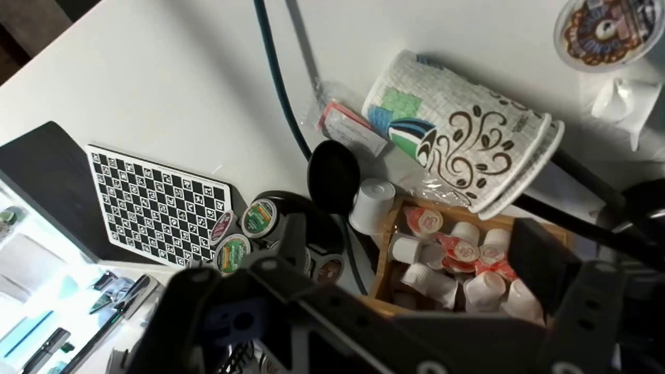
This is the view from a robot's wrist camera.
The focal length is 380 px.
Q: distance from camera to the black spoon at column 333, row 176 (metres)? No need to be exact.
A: 0.39
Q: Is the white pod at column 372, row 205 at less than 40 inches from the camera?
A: yes
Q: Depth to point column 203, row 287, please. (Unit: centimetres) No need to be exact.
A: 10
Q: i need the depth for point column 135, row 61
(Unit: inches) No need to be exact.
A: 18
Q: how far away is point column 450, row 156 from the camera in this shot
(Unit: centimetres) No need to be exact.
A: 26
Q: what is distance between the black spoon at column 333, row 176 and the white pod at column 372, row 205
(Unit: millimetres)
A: 50
